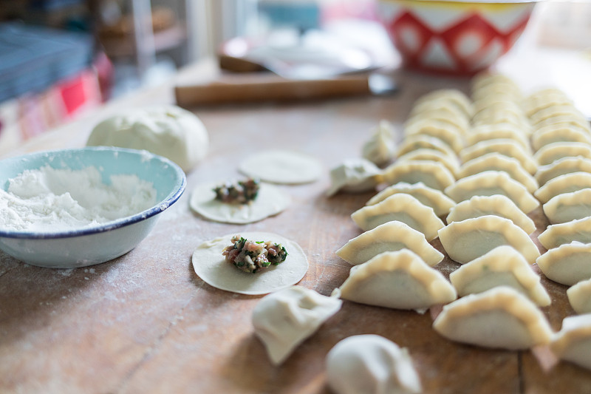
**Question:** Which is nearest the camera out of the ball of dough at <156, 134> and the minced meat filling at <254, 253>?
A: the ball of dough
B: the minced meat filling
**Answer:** B: the minced meat filling

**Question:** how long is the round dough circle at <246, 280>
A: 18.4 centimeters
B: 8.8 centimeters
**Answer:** B: 8.8 centimeters

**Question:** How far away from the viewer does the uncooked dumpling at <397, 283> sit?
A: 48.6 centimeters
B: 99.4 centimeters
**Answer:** A: 48.6 centimeters

